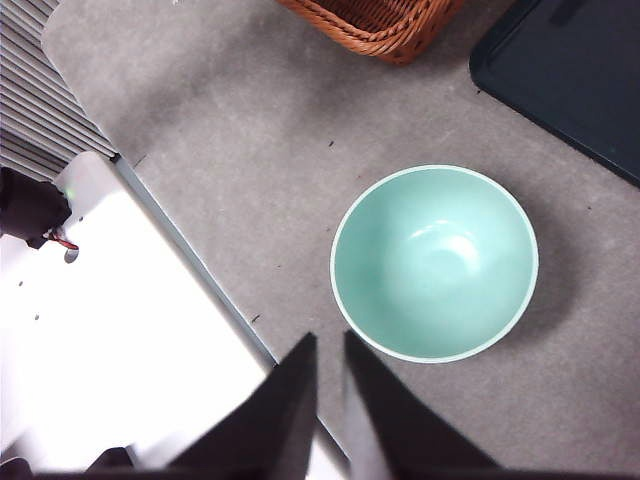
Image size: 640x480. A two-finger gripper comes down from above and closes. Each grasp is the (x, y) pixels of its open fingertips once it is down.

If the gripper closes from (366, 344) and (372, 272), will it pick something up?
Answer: No

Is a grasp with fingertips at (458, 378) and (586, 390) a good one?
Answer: No

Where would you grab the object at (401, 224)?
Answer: [[462, 248], [531, 206]]

